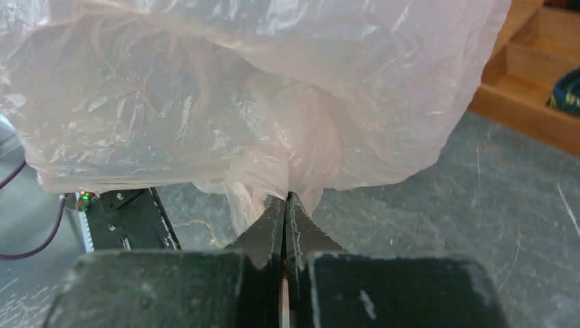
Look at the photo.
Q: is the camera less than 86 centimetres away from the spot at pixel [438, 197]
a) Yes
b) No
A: a
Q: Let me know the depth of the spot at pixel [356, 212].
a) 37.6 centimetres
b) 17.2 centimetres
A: a
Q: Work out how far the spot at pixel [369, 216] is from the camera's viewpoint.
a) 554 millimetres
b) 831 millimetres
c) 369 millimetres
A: c
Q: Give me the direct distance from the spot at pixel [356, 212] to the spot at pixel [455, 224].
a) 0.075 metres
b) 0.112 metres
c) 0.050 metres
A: b
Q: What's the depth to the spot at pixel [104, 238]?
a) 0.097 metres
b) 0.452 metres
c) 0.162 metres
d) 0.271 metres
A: b
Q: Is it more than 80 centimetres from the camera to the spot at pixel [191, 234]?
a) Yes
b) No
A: b
